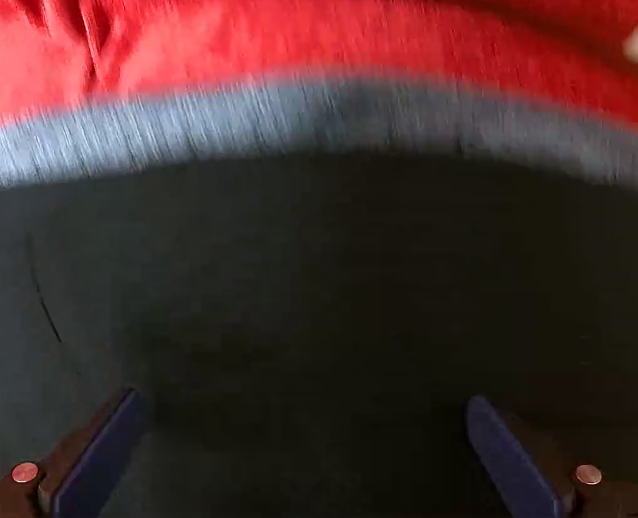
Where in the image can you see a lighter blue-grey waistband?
(238, 121)

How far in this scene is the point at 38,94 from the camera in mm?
172

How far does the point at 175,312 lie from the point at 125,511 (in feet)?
0.243

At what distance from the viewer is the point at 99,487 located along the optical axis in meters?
0.071

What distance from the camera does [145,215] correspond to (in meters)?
0.123

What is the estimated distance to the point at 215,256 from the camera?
0.394 ft

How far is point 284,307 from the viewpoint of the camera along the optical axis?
4.61 inches

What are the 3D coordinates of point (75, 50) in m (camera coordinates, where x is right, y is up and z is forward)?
(-0.149, 0.132, 0.180)

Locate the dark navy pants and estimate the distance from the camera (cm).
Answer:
[300, 290], 11.8 cm

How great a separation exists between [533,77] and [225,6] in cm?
16.7

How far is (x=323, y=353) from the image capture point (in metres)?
0.115

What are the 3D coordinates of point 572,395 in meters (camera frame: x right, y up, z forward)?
(0.091, -0.047, 0.110)

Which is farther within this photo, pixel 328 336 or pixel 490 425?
pixel 328 336

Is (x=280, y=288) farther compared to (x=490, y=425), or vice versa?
(x=280, y=288)

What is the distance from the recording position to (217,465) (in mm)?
106

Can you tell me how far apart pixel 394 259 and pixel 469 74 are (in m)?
0.105

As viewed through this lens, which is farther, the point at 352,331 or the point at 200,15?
the point at 200,15

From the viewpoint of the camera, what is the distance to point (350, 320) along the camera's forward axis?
11.7 cm

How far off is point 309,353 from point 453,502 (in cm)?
6.9
